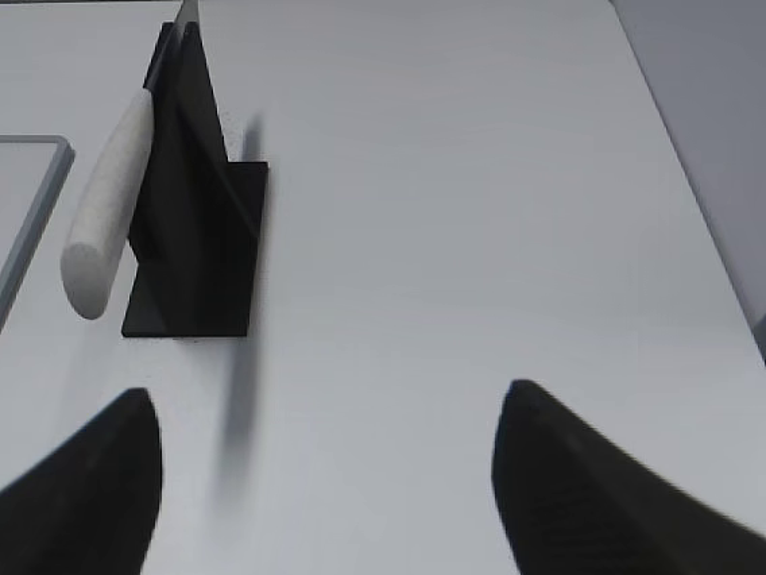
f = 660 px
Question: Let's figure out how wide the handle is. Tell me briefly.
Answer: The width of the handle is 2.3 cm.

